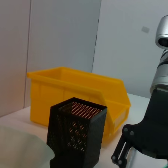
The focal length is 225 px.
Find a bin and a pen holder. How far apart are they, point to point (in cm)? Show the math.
Bin: pixel (73, 90), depth ≈ 48.1 cm
Pen holder: pixel (75, 135), depth ≈ 35.5 cm
Offset in the image plane ≈ 7.1 cm
Depth offset = 48.1 - 35.5 = 12.6 cm
Total distance = √(offset in the image plane² + depth offset²) = √(7.1² + 12.6²) = 14.5 cm
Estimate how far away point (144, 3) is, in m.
0.915
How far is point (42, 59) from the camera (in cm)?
65.3
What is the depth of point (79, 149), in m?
0.358
